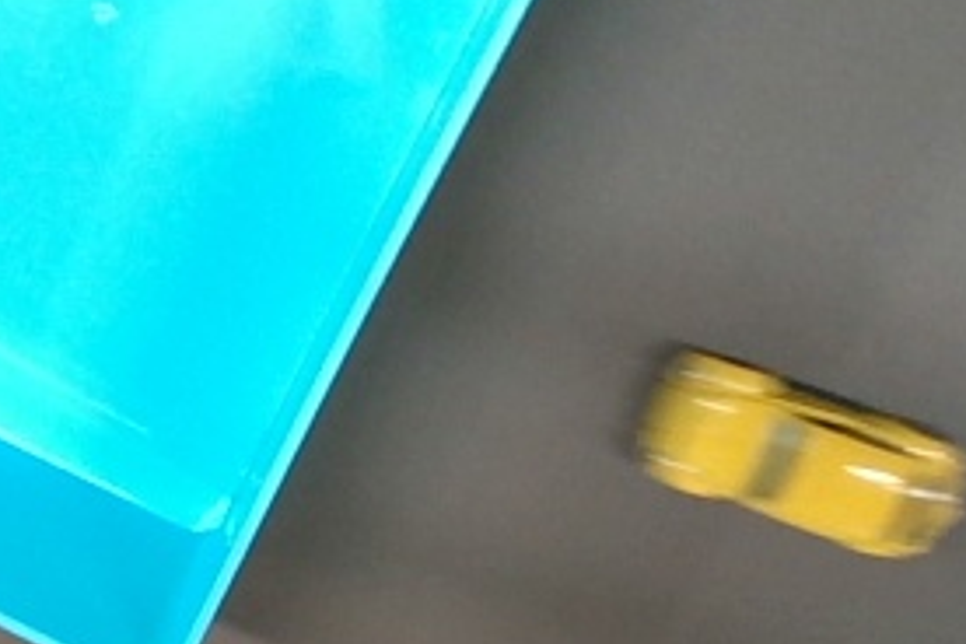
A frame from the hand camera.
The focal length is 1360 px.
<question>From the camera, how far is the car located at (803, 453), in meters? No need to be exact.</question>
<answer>0.45 m</answer>
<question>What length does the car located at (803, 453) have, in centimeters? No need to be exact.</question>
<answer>11 cm</answer>
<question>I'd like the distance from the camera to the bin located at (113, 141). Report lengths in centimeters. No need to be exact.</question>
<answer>46 cm</answer>
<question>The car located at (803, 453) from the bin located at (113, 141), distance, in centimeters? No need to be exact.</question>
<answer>25 cm</answer>
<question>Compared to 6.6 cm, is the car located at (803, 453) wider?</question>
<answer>No</answer>
